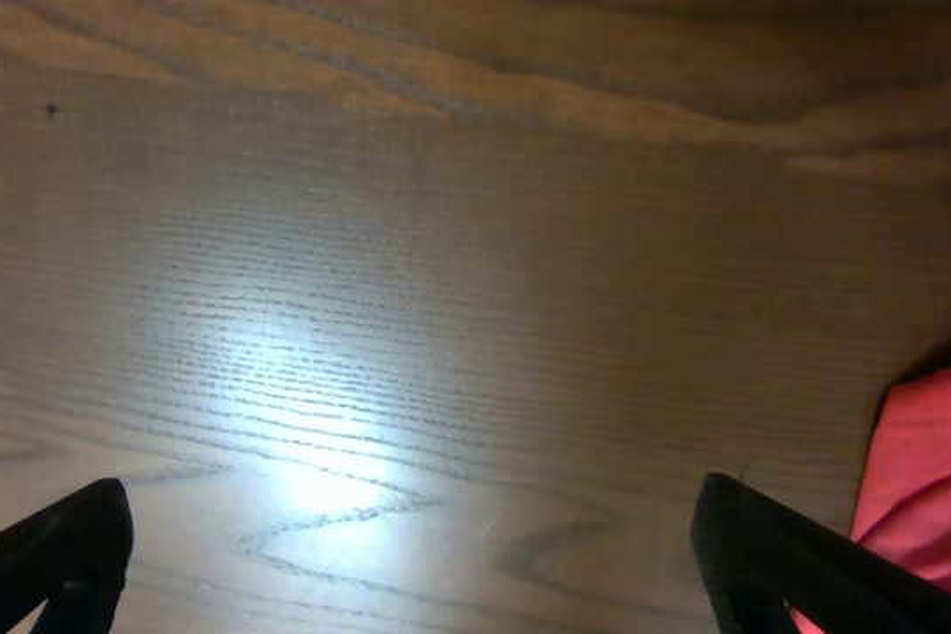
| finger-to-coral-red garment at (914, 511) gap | 30.6 centimeters |
